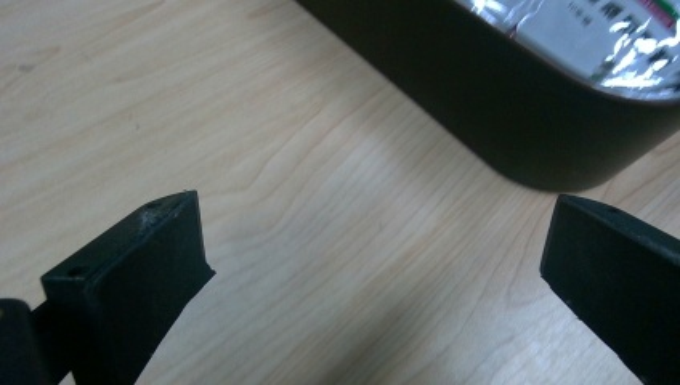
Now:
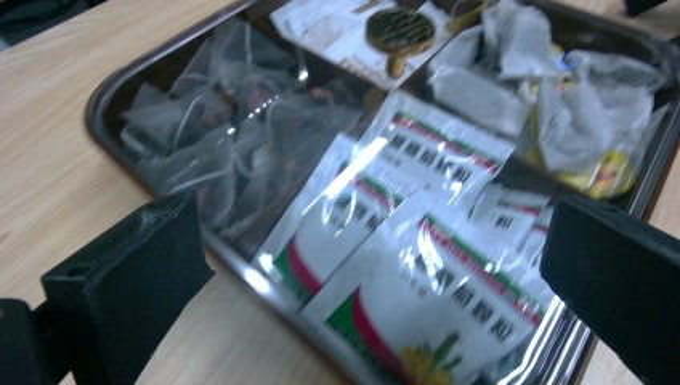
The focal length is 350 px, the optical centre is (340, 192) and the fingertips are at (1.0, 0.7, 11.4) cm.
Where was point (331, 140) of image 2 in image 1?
out of view
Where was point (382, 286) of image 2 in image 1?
[546, 16]
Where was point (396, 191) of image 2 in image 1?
out of view
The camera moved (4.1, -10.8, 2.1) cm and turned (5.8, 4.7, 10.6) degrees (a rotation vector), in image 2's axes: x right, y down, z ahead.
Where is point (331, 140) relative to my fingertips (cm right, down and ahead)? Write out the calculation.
Match in image 1: out of view, so can't triangulate
Depth by eye ≈ 17.5 cm
Right of the camera = (x - centre x) * depth / focal length = (331 - 340) * 17.5 / 350 = -0.5 cm
Down from the camera = (y - centre y) * depth / focal length = (140 - 192) * 17.5 / 350 = -2.6 cm
From the fingertips = (right, down, depth) - fingertips = (-0.5, -2.6, 17.5) - (1.0, 0.7, 11.4) = (-1.5, -3.3, 6.1) cm
Between the fingers? no
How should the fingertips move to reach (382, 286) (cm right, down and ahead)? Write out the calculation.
Match in image 1: (546, 16)
Lens distortion: small
Corrected for the turn = (546, 16) rotated by (-5.8, -4.7, -10.6) degrees = (472, 35)
Shift in y = 35 - 286 = -251 px
Pixels from centre = 35 - 192 = -157 px
Depth = (focal length * move down - pixels from centre * move ahead) / shift = (350 * (-10.8) - (-157) * 2.1) / (-251) = (-3780 - (-329.7)) / (-251) = -3450.3 / (-251) = 13.7 cm
Right of the camera = (x - centre x) * depth / focal length = (382 - 340) * 13.7 / 350 = 1.6 cm
Down from the camera = (y - centre y) * depth / focal length = (286 - 192) * 13.7 / 350 = 3.7 cm
From the fingertips = (right, down, depth) - fingertips = (1.6, 3.7, 13.7) - (1.0, 0.7, 11.4) = (0.6, 3.0, 2.3) cm
Between the fingers? no
